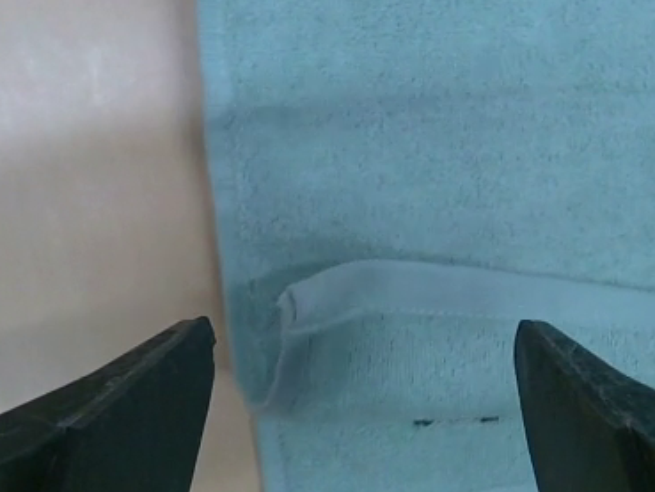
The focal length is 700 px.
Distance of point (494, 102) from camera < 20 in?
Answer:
Yep
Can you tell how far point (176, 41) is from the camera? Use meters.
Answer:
Seen from the camera, point (176, 41) lies at a depth of 0.194 m.
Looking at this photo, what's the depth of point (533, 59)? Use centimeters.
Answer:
The z-distance from the camera to point (533, 59) is 20.7 cm.
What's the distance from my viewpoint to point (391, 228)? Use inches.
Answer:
Point (391, 228) appears at a camera distance of 8.3 in.
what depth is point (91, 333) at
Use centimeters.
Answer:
Point (91, 333) lies at roughly 20.3 cm from the camera.
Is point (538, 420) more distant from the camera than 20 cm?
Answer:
Nope
